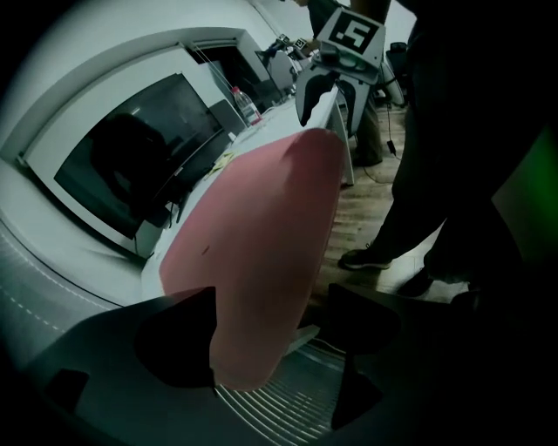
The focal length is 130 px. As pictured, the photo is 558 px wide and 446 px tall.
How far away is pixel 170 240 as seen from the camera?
358mm

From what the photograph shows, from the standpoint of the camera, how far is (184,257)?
236 mm

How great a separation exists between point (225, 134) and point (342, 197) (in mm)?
977

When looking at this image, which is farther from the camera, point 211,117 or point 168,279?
point 211,117

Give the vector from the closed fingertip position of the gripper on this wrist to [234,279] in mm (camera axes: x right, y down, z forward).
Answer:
(-58, 13, 33)

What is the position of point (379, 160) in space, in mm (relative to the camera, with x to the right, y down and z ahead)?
(961, -584, 990)

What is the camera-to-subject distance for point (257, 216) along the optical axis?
0.598 feet

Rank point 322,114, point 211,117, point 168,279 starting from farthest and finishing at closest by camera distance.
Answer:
point 211,117 → point 322,114 → point 168,279

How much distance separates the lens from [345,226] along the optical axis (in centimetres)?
88.8

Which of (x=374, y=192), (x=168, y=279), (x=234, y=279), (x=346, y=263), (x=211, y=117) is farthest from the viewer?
(x=374, y=192)

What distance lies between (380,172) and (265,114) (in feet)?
3.534

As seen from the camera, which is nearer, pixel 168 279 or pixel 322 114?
pixel 168 279

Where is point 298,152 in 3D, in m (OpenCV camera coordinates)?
(0.039, -0.134, 0.230)

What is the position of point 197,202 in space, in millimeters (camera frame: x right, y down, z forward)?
(-258, -65, 384)

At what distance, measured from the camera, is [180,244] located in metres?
0.285

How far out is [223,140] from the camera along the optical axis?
0.662 meters

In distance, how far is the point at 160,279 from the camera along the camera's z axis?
9.98 inches

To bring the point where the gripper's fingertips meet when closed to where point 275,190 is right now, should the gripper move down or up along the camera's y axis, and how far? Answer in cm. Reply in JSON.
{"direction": "up", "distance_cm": 10.2}

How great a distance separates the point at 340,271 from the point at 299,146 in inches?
30.37

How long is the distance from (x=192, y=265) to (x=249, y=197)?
0.524 ft

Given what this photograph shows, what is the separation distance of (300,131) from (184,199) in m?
0.551

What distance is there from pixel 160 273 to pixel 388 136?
85.33 inches

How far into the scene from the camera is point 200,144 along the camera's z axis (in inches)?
18.65

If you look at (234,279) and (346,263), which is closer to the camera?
(234,279)

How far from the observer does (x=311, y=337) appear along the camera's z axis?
0.564m

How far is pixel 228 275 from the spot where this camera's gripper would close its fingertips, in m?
0.080

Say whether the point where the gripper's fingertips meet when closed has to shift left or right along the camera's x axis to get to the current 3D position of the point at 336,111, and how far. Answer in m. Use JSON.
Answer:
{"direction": "right", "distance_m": 0.334}
